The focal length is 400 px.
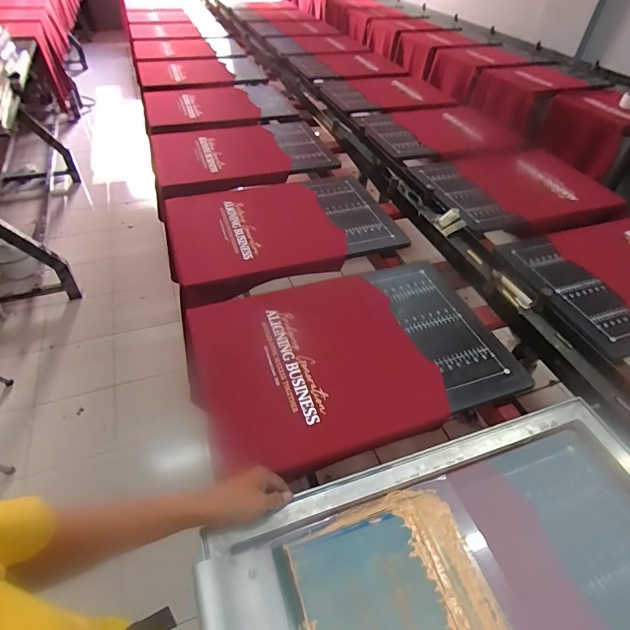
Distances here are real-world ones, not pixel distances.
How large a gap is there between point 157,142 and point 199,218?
529 millimetres

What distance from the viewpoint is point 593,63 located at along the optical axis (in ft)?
7.00

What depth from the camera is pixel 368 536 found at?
560 millimetres

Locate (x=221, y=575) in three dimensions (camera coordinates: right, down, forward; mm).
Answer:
(-112, 312, 478)

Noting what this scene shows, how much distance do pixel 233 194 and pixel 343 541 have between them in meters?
0.95

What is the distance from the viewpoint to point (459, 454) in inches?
24.49

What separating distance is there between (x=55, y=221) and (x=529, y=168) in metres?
2.56

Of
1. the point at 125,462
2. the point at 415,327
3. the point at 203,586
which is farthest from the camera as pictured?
the point at 125,462

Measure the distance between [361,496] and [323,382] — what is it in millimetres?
221

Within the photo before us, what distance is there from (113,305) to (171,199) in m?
0.94

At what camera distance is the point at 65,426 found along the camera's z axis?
147.8 centimetres

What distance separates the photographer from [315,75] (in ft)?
7.05

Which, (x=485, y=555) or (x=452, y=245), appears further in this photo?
(x=452, y=245)

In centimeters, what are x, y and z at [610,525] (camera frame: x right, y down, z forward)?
(42.1, 29.9, 57.0)

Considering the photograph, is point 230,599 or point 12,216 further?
point 12,216

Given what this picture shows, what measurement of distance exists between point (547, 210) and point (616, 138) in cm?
76.4

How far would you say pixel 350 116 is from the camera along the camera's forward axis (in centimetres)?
156.9

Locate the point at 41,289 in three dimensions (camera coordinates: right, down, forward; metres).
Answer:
(-1.171, -0.107, 1.713)

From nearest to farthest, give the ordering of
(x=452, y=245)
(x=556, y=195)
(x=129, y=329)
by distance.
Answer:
1. (x=452, y=245)
2. (x=556, y=195)
3. (x=129, y=329)

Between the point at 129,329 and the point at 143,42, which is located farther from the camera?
the point at 143,42

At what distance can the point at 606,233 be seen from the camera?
3.636 feet

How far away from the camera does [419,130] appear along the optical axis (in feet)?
5.73

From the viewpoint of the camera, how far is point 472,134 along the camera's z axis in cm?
169.3
